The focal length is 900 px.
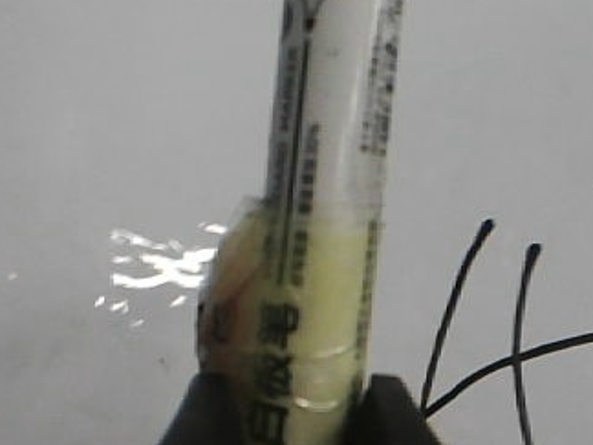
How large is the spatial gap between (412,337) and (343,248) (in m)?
0.15

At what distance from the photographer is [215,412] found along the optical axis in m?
0.10

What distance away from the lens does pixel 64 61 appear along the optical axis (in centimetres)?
21.7

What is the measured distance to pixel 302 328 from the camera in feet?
0.36

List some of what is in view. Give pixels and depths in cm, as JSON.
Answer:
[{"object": "white marker", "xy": [335, 149], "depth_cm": 10.8}]

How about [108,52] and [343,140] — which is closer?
[343,140]

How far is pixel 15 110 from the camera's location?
8.42 inches

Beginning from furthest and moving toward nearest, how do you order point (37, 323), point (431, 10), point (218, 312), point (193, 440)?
point (431, 10), point (37, 323), point (218, 312), point (193, 440)

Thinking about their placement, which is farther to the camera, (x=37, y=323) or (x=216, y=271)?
(x=37, y=323)

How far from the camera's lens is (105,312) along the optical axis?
222 mm

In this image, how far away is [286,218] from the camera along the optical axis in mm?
110

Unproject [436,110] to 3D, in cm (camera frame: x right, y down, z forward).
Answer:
(4.0, -3.2, 25.6)

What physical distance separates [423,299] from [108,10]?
0.12 meters

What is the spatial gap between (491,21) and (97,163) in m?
0.12

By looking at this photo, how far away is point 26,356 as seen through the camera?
216mm

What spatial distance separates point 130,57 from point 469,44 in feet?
0.32

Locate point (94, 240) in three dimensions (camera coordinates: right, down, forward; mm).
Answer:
(-49, 4, 220)

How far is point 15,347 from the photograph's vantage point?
0.21 metres
